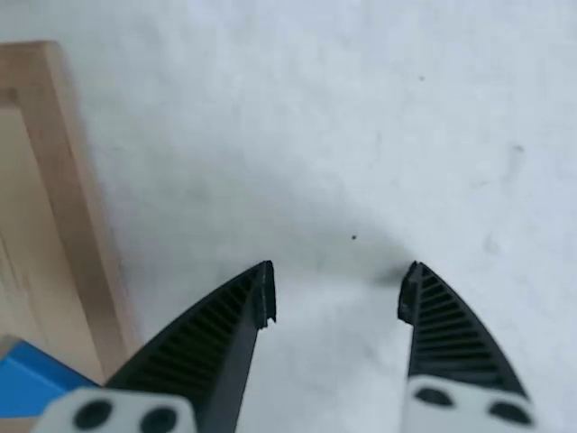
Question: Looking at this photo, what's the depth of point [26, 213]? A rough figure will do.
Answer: 12 centimeters.

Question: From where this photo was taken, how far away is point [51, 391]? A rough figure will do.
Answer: 13 centimeters.

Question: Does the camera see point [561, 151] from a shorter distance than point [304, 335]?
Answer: Yes.

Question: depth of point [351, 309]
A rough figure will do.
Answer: 13 centimeters.

